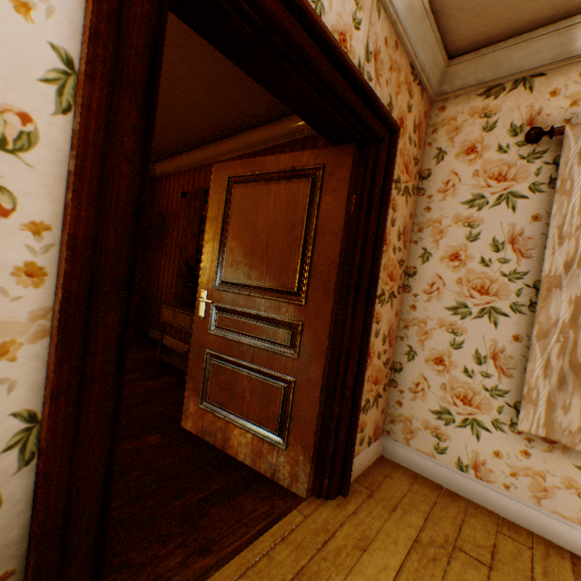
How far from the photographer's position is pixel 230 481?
1921mm

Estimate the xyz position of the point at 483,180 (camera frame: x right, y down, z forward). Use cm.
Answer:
(141, -81, 213)

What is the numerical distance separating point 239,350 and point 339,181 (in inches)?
54.9

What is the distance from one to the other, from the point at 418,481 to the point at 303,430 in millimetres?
1059

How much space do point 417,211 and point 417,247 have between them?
0.30 meters

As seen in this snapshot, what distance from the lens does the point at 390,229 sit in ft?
6.87

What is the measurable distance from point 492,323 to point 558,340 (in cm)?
36

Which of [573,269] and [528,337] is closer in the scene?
[573,269]

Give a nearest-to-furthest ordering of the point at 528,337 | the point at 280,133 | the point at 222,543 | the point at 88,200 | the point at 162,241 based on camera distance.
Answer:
1. the point at 88,200
2. the point at 222,543
3. the point at 528,337
4. the point at 280,133
5. the point at 162,241

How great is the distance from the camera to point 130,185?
0.76m

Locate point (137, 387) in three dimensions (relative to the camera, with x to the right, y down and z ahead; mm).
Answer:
(-1668, 1054, 3168)

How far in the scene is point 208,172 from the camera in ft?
14.6

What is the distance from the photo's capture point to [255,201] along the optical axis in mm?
2174

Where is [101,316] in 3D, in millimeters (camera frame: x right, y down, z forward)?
(-487, 67, 748)

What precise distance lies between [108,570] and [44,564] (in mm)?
858

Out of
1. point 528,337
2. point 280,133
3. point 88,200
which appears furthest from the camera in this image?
point 280,133

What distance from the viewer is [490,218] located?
2.08 meters

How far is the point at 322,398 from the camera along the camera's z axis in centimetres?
187

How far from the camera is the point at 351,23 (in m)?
1.44

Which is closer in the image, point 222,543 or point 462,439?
point 222,543

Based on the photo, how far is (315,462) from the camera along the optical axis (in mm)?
1898

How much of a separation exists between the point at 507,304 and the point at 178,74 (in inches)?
137

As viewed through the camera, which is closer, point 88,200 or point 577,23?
point 88,200
